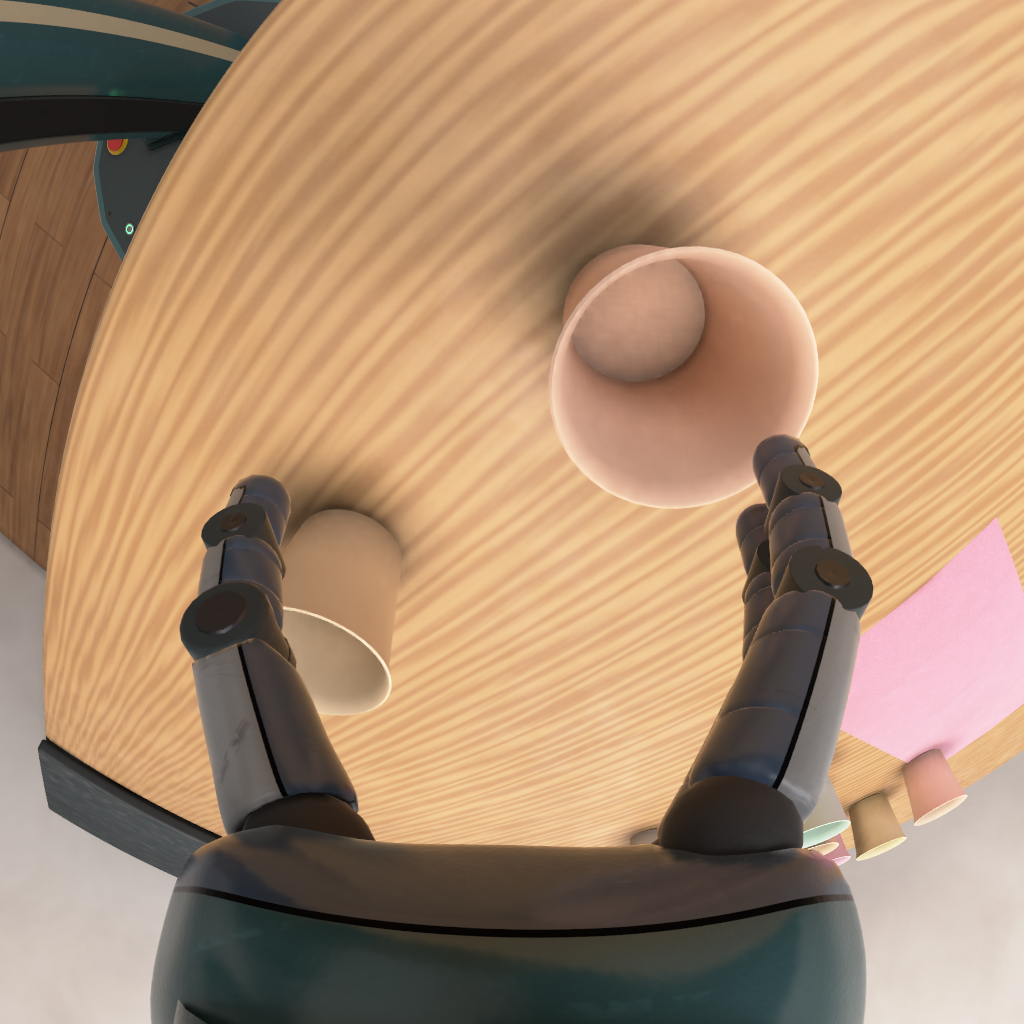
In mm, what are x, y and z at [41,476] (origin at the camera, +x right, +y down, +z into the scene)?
(-1498, -113, 1172)

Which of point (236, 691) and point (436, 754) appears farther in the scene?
point (436, 754)

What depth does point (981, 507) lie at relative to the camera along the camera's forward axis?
10.58 inches

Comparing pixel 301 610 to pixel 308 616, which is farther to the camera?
pixel 308 616

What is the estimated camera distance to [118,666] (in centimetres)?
40.8

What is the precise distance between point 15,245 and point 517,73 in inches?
58.47

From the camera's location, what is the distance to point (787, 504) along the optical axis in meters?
0.087

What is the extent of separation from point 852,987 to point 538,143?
24.3 centimetres

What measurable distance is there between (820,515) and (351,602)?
0.198 metres

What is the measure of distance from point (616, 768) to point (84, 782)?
0.927 m

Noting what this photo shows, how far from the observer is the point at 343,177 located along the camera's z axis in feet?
0.592

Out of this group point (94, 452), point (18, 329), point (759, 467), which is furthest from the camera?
point (18, 329)

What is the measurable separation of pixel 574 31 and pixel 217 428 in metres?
0.261

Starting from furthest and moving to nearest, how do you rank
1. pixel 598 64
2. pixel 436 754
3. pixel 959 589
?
pixel 436 754, pixel 959 589, pixel 598 64

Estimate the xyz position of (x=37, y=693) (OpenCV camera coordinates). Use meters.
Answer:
(-1.634, 0.625, 1.178)

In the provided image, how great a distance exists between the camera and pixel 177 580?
1.068 feet

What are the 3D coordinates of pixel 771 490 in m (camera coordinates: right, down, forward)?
(0.053, -0.004, 0.098)

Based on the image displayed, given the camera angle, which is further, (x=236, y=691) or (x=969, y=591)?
(x=969, y=591)

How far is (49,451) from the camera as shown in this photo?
1.118m

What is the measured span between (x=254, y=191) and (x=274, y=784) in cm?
23.4

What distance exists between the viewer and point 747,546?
112 mm

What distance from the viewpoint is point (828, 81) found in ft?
0.461

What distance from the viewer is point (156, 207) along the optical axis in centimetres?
18.0
